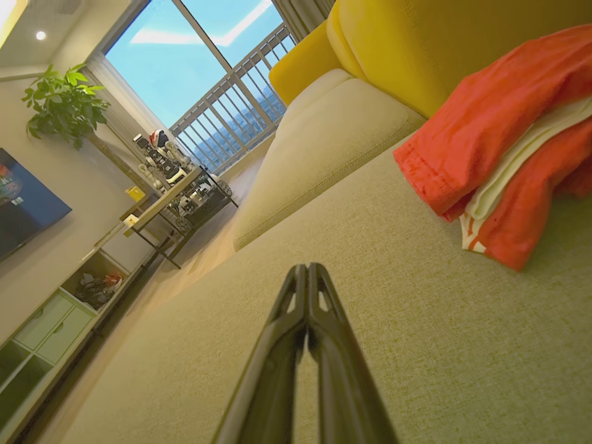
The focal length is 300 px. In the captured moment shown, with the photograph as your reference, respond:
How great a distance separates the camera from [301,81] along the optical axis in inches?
108.74

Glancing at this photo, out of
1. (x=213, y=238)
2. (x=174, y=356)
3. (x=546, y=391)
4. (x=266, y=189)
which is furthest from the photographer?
(x=213, y=238)

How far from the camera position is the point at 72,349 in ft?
6.287

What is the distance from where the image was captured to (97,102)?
3.186 m

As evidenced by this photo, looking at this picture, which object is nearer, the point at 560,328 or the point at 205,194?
the point at 560,328

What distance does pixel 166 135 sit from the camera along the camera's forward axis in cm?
368.4

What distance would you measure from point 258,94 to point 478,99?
158.36 inches

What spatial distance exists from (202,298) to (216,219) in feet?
8.005

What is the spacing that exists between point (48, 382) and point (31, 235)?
1231 millimetres

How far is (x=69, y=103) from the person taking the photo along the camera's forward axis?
302.7 centimetres

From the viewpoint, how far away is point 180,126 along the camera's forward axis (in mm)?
4124

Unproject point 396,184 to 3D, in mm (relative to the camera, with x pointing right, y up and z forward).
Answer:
(113, 42, 346)

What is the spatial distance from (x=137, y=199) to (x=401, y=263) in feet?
11.171

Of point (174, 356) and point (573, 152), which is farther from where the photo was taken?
point (174, 356)

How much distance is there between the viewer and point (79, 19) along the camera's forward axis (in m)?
3.406

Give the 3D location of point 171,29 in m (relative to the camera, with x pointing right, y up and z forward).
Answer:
(-1.420, 2.194, 3.646)

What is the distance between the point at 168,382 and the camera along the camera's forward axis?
0.348 metres

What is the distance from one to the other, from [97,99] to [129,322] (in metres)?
2.378

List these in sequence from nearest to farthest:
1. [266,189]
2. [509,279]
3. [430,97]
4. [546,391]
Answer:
[546,391], [509,279], [430,97], [266,189]

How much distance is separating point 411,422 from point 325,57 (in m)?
2.886

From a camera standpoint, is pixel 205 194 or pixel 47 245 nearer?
pixel 47 245

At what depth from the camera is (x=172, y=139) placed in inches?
161.42

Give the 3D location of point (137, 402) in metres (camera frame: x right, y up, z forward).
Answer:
(-0.198, -0.225, 0.363)
